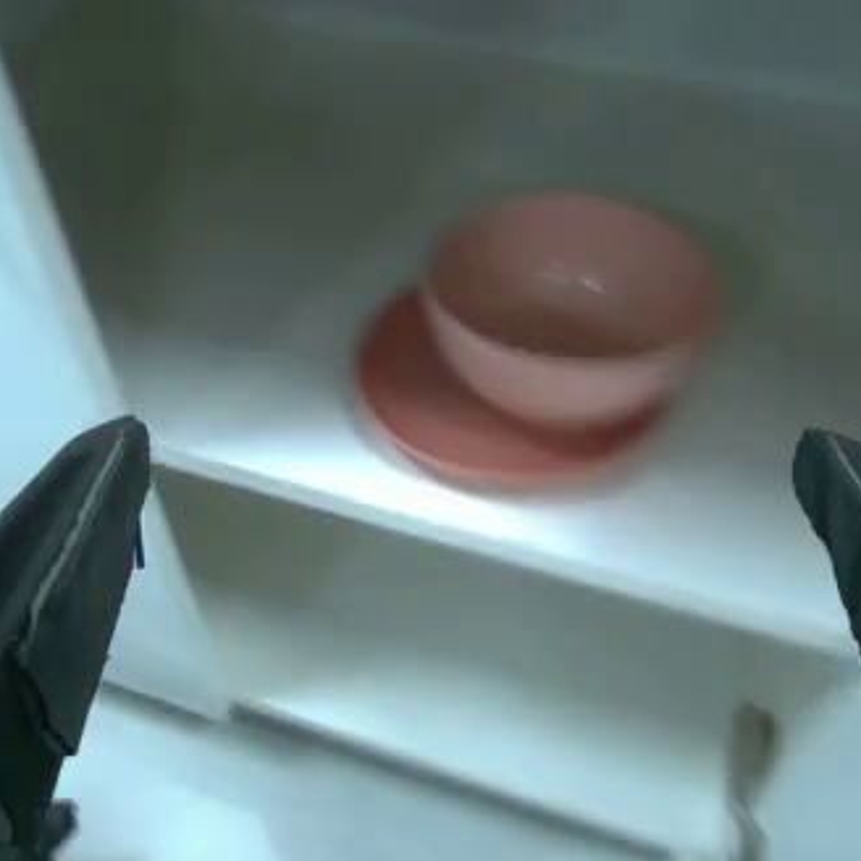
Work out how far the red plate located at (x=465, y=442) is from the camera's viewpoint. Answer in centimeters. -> about 44.2 cm
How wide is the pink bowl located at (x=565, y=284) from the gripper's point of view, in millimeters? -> about 147 mm
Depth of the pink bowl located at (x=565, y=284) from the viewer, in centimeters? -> about 49.0 cm
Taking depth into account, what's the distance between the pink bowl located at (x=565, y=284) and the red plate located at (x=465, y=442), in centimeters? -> about 12.0 cm
